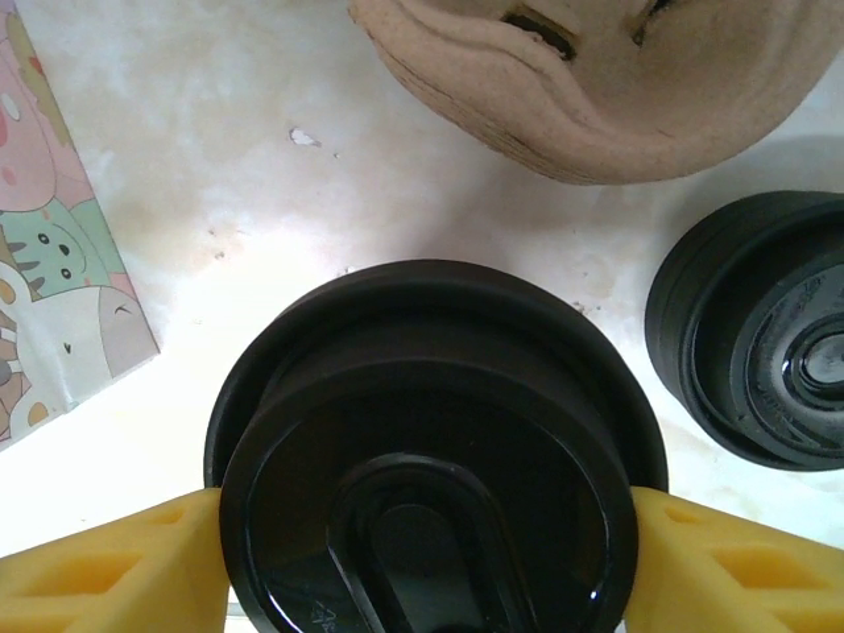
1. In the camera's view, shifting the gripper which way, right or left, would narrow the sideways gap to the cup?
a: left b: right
b
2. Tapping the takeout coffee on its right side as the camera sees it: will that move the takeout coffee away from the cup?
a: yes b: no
a
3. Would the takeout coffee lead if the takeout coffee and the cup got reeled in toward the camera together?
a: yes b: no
a
